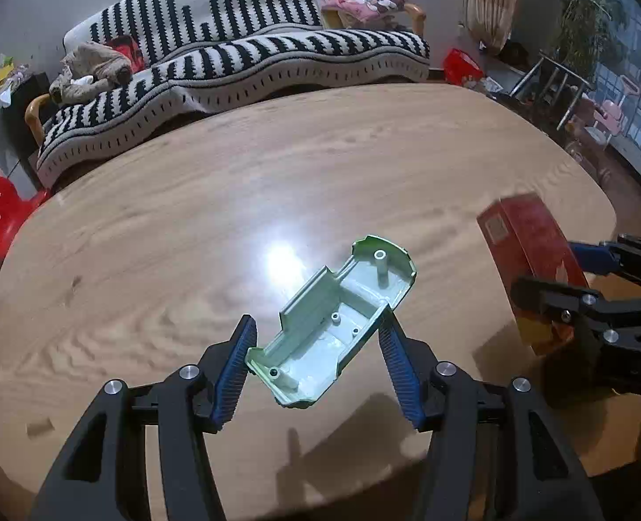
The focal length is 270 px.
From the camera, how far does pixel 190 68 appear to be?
0.638m

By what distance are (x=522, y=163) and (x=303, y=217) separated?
1.200 ft

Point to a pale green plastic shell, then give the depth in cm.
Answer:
(336,318), 11.5 cm

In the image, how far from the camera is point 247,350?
102mm

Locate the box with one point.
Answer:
[529,246]

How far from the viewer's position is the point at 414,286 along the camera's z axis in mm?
213

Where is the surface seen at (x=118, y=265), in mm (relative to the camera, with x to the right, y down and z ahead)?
(-216, 7, 232)

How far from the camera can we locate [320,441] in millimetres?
149

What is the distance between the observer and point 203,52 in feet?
2.388

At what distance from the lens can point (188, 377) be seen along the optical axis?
7.1 cm

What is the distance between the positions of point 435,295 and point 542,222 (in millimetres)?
108

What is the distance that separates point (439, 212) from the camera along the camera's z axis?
26.1 cm

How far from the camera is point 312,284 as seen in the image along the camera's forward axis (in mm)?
115

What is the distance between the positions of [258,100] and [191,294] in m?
0.797

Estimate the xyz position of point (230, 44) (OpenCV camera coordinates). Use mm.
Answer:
(-346, -835, 762)

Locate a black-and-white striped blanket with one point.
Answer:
(233, 66)

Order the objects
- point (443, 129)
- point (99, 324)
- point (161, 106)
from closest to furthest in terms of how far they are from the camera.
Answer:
point (99, 324)
point (443, 129)
point (161, 106)

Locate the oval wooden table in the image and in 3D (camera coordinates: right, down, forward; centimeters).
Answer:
[159, 251], at (-16.3, -0.8, 24.1)

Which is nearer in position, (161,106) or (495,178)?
(495,178)

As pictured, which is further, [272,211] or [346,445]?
[272,211]

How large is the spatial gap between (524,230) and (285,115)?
0.393m
